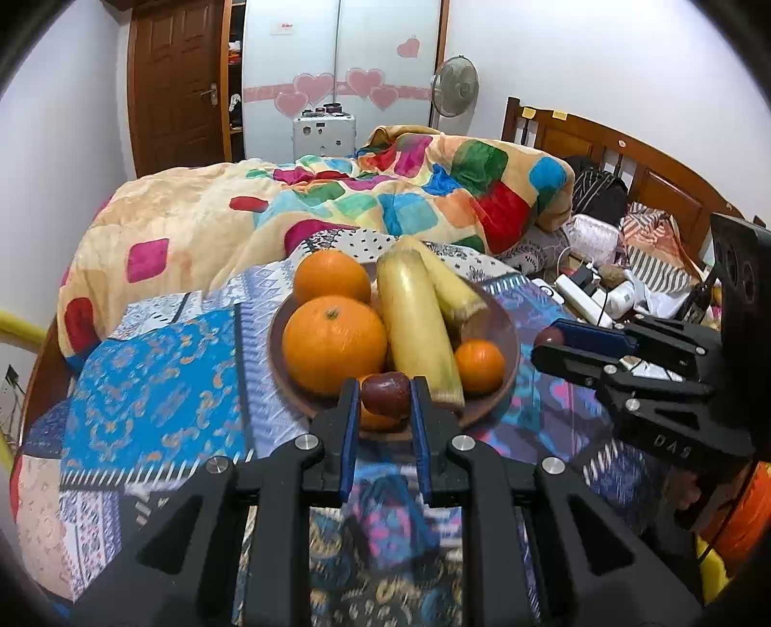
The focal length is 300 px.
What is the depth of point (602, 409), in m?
0.186
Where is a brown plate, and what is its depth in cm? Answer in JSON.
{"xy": [501, 332], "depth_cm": 22.9}
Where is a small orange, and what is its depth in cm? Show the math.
Position in the image: (325, 273)
Endpoints: (294, 276), (368, 276)
Size in the image = 368 - 294 = 74 px
Physical size ~ 5.7 cm
Distance from the camera = focal length * physical size / size in the image = 300 * 5.7 / 74 = 23.1 cm
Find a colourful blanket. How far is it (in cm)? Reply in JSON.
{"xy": [178, 229], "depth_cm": 43.2}
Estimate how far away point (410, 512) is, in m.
0.137
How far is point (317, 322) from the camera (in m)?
0.168
